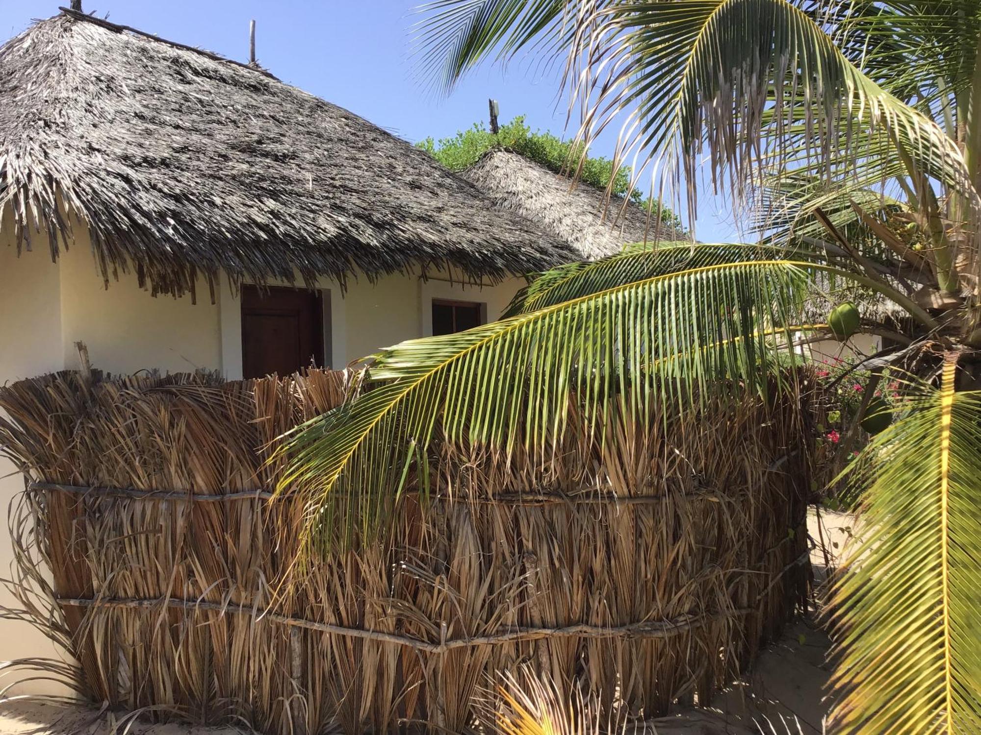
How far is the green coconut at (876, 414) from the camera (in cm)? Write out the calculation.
Endpoints: (885, 400), (866, 433)
Real size: about 17.1 cm
Size in the image = sqrt((885 - 866)^2 + (433 - 400)^2) = 38 px
Focal length: about 740 px
Distance from the camera = focal length * real size / size in the image = 740 * 17.1 / 38 = 333.0 cm
